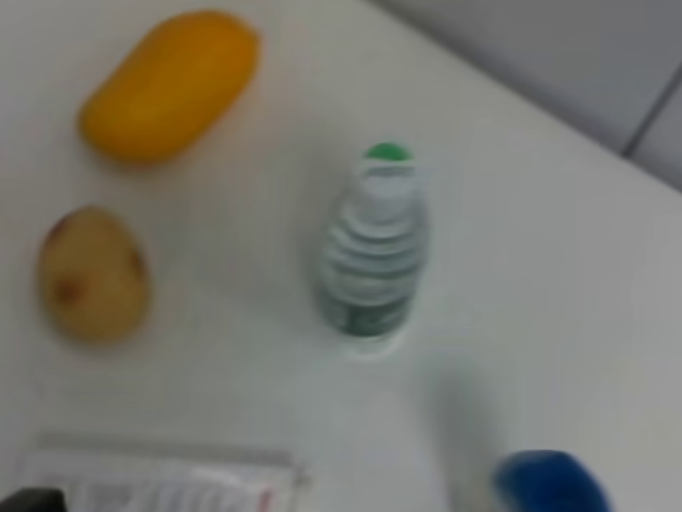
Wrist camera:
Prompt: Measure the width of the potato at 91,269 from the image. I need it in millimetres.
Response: Edge to edge, the potato at 91,269 spans 62 millimetres.

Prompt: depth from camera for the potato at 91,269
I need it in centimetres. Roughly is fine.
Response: From the viewpoint of this photo, the potato at 91,269 is 49 centimetres away.

